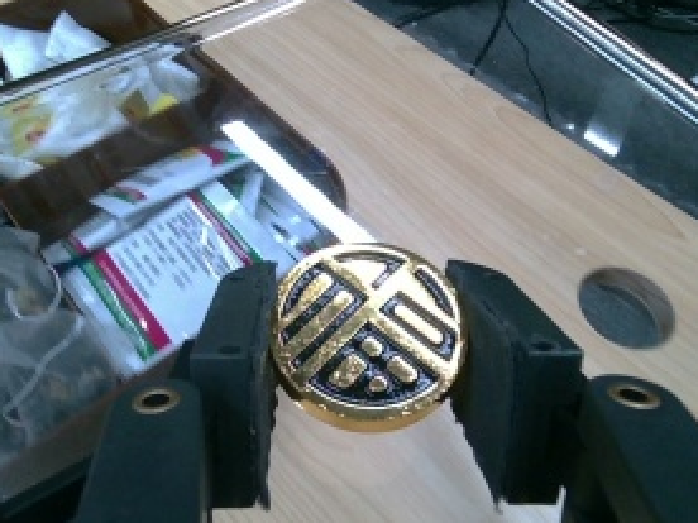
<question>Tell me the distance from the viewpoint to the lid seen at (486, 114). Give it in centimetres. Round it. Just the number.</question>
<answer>38</answer>
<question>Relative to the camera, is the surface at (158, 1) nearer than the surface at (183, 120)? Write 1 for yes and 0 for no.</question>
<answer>0</answer>
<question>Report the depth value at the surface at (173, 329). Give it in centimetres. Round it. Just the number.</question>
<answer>22</answer>
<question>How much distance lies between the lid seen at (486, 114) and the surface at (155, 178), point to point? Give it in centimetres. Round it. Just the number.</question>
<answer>23</answer>
